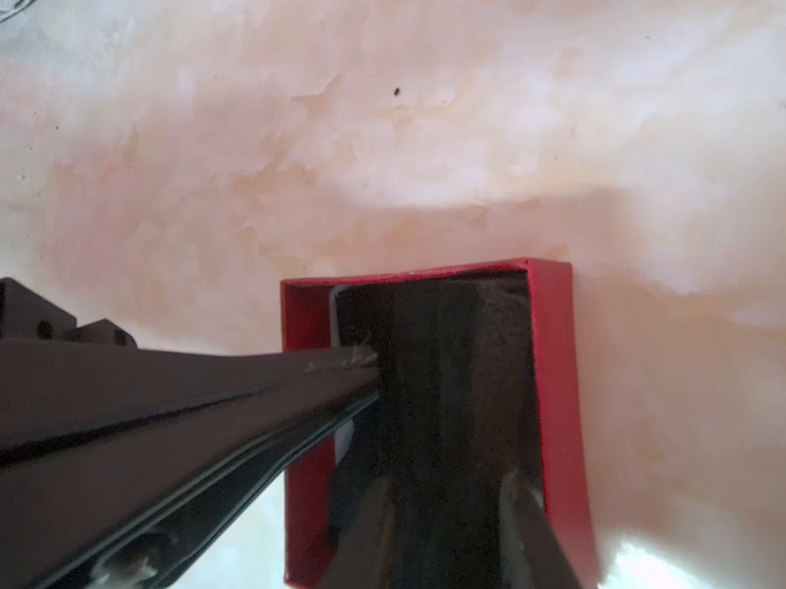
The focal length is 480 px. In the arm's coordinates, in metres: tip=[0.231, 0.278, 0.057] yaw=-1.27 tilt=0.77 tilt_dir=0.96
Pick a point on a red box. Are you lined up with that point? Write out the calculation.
Red box: pixel (577, 533)
Where the gripper would land, going straight down: (462, 492)
Error right in the picture ≈ 0.018 m
Error up in the picture ≈ -0.013 m
Picture right, in the arm's axes = (cos(yaw), sin(yaw)) = (cos(-1.27), sin(-1.27)) = (0.296, -0.955)
Picture up, in the arm's axes = (-sin(yaw), cos(yaw)) = (0.955, 0.296)
Move = error right × picture right + error up × picture up = 0.018 × (0.296, -0.955) + (-0.013) × (0.955, 0.296) = (-0.007, -0.021) m
New position = tip + move = (0.231, 0.278) + (-0.007, -0.021) = (0.224, 0.257) m
Distance to move = √((-0.007)² + (-0.021)²) = 0.022 m
Lined up (within 0.02 m)? 0.022 ≥ 0.02, so no
